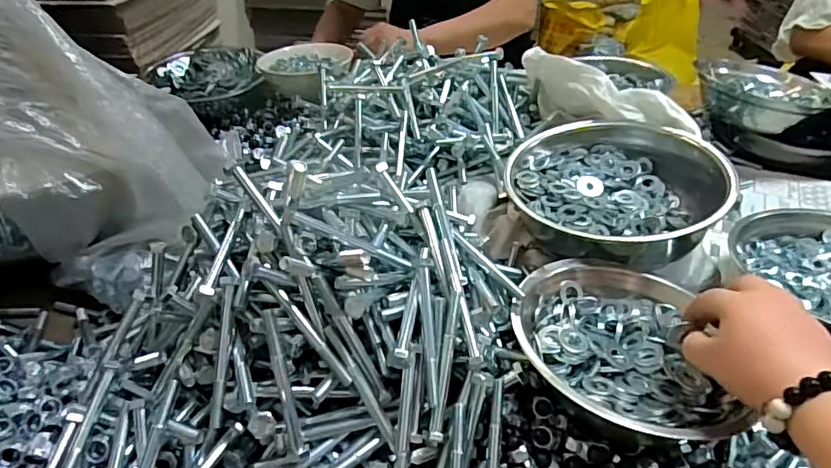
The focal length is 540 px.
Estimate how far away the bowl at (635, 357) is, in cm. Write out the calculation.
Edge pixels: (521, 283), (755, 422)
Physical span ≈ 21.1 cm
Span in pixels = √((755 − 521)² + (422 − 283)²) = 272 px
Distance = focal length × physical span / span in pixels = 540 × 21.1 / 272 = 41.9 cm
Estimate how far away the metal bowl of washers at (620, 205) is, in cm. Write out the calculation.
Edge pixels: (503, 168), (732, 208)
Physical span ≈ 24.4 cm
Span in pixels = √((732 − 503)² + (208 − 168)²) = 232 px
Distance = focal length × physical span / span in pixels = 540 × 24.4 / 232 = 56.8 cm
